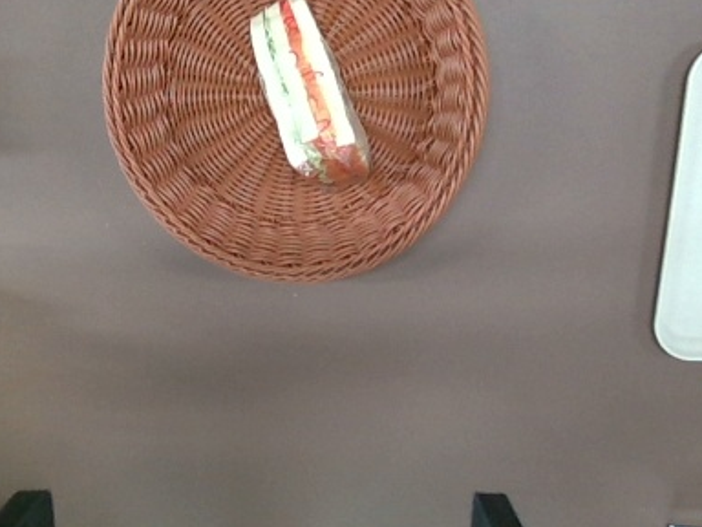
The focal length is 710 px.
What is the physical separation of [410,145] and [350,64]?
80 millimetres

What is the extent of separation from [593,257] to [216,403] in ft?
1.186

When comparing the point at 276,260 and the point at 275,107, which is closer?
the point at 275,107

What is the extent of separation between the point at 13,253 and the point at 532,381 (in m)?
0.483

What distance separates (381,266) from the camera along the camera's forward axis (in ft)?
2.031

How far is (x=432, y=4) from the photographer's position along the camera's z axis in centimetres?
53.6

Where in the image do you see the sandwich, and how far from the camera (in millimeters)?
[306, 88], 492 millimeters

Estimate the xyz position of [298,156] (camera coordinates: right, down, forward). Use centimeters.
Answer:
(-3.5, -7.1, 47.3)

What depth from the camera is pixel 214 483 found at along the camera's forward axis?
2.229 feet

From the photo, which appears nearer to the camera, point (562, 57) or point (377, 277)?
point (562, 57)

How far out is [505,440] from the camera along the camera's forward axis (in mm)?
654

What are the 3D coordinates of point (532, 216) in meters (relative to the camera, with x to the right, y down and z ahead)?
(0.152, -0.039, 0.603)

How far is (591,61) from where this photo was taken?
570mm

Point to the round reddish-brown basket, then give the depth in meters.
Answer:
(170, 64), 0.574 meters

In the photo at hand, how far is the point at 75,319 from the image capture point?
645 millimetres

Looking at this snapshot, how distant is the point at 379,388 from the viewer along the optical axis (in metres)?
0.647

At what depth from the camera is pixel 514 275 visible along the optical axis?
0.616 metres

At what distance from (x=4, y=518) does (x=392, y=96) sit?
1.610 feet

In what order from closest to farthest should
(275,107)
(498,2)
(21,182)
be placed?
(275,107) → (498,2) → (21,182)
